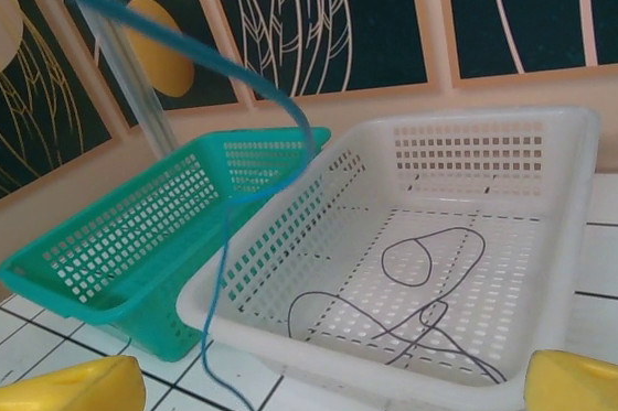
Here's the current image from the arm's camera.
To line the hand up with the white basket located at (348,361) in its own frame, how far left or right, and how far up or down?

1.1 cm to the right; 10.6 cm down.

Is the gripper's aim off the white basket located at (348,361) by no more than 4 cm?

No.

